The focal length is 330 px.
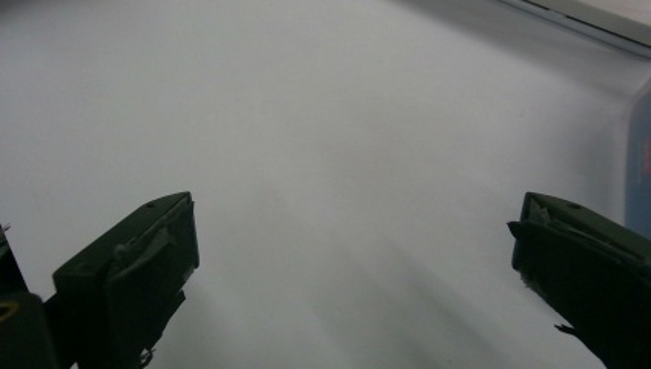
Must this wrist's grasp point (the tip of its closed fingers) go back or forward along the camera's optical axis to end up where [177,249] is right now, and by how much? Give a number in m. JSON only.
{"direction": "back", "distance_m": 0.034}

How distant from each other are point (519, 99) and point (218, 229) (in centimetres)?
17.0

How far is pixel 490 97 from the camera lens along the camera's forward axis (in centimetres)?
18.2

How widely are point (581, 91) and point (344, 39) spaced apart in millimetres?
138

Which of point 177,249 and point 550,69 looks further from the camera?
point 550,69

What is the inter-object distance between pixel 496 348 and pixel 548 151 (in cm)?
9.8

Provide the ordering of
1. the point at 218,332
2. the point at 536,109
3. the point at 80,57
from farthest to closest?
the point at 80,57
the point at 536,109
the point at 218,332

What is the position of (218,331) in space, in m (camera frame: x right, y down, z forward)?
(-0.042, 0.058, 0.130)

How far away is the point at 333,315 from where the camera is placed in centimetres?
13.0

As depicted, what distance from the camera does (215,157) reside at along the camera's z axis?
6.85 inches

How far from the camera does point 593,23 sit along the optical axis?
19.5cm

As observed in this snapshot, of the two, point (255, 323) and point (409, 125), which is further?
point (409, 125)

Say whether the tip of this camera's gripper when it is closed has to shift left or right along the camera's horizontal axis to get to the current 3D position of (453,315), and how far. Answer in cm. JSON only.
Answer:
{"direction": "right", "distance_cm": 4.0}

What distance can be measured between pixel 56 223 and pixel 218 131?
90mm

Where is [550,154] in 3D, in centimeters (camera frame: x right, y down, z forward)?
(10.9, -1.4, 16.0)

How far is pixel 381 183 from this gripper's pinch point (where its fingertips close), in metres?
0.05

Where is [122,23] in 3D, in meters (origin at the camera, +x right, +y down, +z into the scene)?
(-0.148, -0.117, 0.241)

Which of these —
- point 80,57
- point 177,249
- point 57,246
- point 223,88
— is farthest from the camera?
point 80,57

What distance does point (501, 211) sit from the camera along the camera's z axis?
14.7 centimetres

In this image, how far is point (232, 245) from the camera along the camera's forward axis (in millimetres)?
148

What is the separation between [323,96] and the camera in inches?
7.54

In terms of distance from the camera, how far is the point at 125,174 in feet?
0.57

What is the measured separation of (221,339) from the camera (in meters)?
0.13

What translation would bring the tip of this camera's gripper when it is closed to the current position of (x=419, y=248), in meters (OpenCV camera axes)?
(0.031, 0.021, 0.029)

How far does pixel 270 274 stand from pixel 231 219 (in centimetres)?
3.4

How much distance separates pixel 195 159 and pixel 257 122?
0.04 m

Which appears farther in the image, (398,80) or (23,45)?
(23,45)
